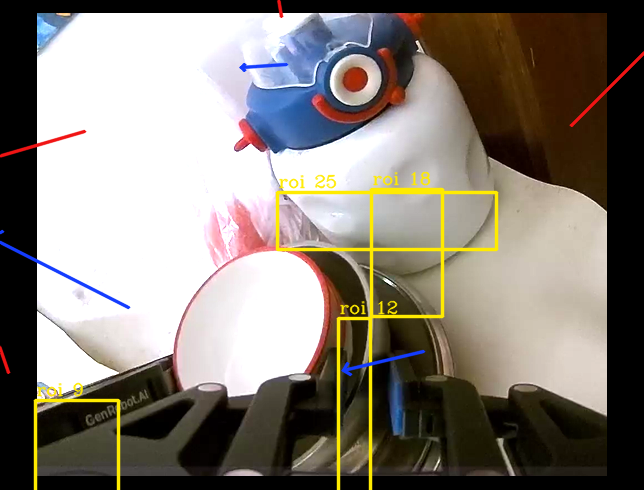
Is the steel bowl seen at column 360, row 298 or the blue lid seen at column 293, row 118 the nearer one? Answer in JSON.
{"value": "steel bowl"}
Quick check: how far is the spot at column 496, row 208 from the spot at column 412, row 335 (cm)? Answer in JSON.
{"value_cm": 11.1}
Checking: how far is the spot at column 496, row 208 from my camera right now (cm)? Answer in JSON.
{"value_cm": 22.9}
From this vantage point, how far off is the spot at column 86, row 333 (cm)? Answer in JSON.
{"value_cm": 30.1}
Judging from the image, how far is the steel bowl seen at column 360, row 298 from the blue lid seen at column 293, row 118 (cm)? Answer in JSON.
{"value_cm": 8.5}
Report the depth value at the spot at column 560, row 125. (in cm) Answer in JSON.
{"value_cm": 22.2}
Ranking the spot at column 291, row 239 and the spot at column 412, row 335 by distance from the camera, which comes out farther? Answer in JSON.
{"value": "spot at column 291, row 239"}
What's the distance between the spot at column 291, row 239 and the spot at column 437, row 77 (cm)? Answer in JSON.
{"value_cm": 13.3}
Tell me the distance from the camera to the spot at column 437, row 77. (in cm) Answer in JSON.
{"value_cm": 18.3}
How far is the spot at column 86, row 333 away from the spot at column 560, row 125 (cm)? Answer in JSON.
{"value_cm": 38.7}
